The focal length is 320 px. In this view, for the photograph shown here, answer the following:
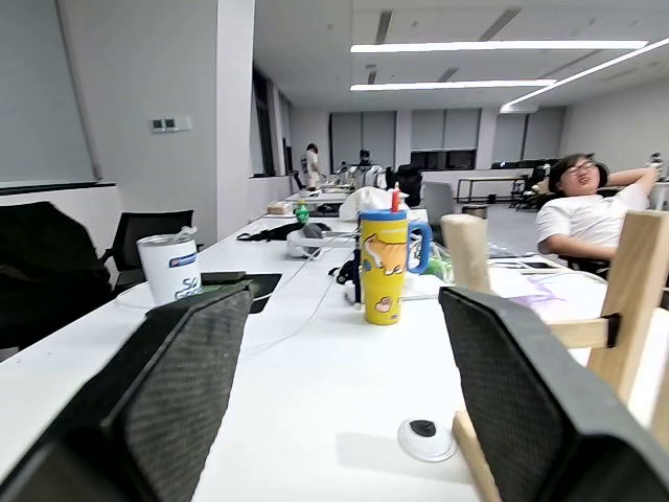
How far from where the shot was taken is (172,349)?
6.2 centimetres

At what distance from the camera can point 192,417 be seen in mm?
69

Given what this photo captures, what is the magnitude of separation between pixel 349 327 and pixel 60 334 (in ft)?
1.70

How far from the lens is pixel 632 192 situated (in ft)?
4.93

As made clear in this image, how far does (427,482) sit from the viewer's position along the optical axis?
279 millimetres

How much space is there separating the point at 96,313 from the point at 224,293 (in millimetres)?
743

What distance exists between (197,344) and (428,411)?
1.154ft

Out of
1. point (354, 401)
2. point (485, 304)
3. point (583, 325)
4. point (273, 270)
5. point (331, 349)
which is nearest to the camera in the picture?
point (485, 304)

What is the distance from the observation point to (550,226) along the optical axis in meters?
1.47

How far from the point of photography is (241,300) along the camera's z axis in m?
0.09

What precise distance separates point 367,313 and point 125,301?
54.2 cm

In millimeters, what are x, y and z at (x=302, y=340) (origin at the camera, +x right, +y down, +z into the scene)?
(-65, 111, 525)

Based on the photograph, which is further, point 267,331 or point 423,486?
point 267,331

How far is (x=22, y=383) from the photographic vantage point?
1.404 ft

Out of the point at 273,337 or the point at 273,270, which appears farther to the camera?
the point at 273,270

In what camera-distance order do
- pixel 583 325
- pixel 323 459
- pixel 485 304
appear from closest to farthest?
pixel 485 304
pixel 583 325
pixel 323 459

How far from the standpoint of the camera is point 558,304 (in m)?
0.54

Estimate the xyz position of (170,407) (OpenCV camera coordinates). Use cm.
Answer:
(-3.3, 2.6, 6.1)

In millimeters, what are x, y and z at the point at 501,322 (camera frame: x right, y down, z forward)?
(33, 10, 66)

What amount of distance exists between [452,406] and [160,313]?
0.38 metres

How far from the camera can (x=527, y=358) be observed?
0.190ft

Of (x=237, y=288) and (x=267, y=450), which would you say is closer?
(x=237, y=288)

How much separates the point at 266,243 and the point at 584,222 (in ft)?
4.67
